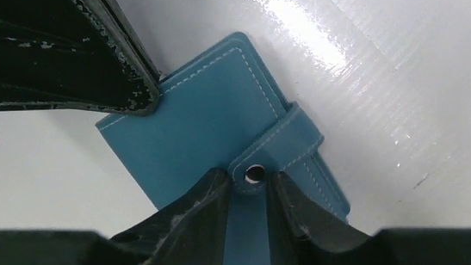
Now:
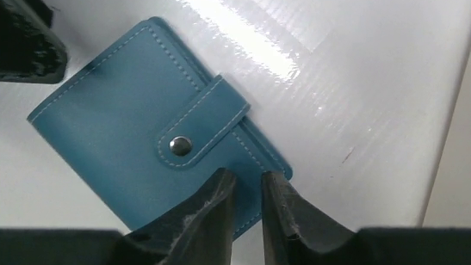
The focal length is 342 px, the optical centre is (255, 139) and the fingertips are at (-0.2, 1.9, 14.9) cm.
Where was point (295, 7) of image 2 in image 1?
[384, 19]
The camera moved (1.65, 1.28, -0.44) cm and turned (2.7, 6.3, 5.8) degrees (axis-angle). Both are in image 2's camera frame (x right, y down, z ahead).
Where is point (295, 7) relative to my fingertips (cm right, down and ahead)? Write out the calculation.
In image 1: (384, 19)
Lens distortion: small
Without the rotation = (384, 19) rotated by (-2.7, -6.3, -5.8) degrees = (330, 30)
Disparity in x = 330 - 295 = 35 px
Pixels from centre = 330 - 255 = 75 px
Depth = (focal length × move right - pixels from centre × move ahead) / disparity = (342 × 1.65 - 75 × (-0.44)) / 35 = (564.3 - (-33)) / 35 = 597.3 / 35 = 17.1 cm
Right of the camera = (x - centre x) × depth / focal length = (295 - 255) × 17.1 / 342 = 2.0 cm
Down from the camera = (y - centre y) × depth / focal length = (7 - 139) × 17.1 / 342 = -6.6 cm
Offset = (right, down, depth) - fingertips = (2.0, -6.6, 17.1) - (-0.2, 1.9, 14.9) = (2.2, -8.5, 2.2) cm
Between the fingers? no
